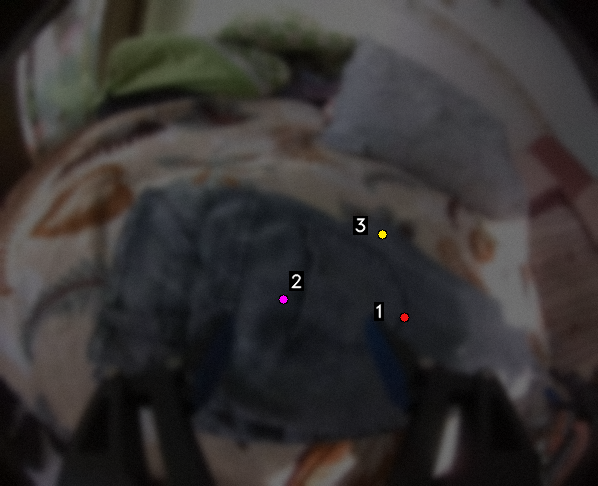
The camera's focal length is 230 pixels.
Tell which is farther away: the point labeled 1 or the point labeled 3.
point labeled 3

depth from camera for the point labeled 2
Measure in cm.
16.0

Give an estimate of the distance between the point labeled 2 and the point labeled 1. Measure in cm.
13.5

